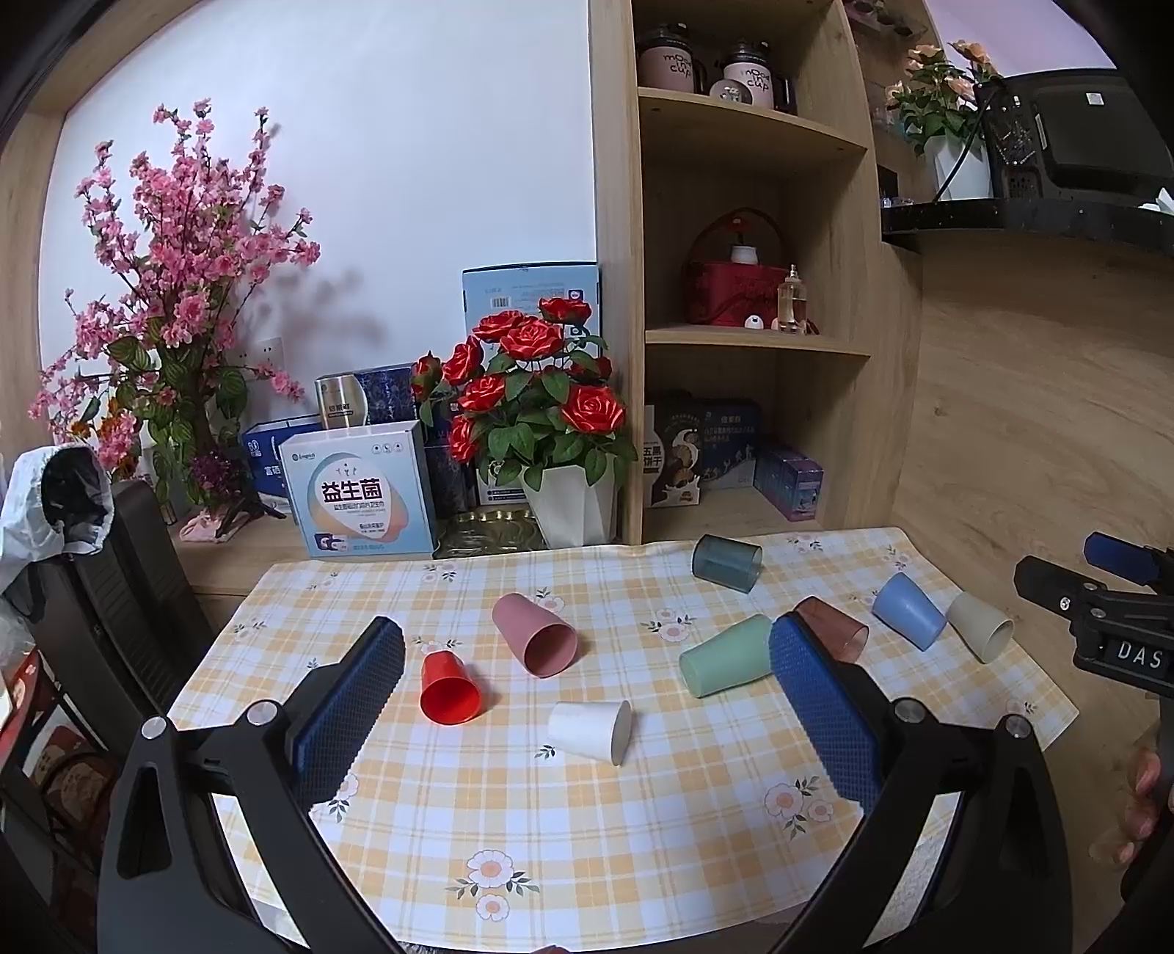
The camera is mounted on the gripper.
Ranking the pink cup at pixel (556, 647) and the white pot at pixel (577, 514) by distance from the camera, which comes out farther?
I'd go with the white pot.

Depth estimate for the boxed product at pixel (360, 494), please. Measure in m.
0.754m.

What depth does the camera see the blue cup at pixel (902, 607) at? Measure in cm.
Maybe 48.8cm.

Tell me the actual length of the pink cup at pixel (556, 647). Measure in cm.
I make the pink cup at pixel (556, 647) about 11.7cm.

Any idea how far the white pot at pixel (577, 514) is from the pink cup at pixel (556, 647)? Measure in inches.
Roughly 9.9in.

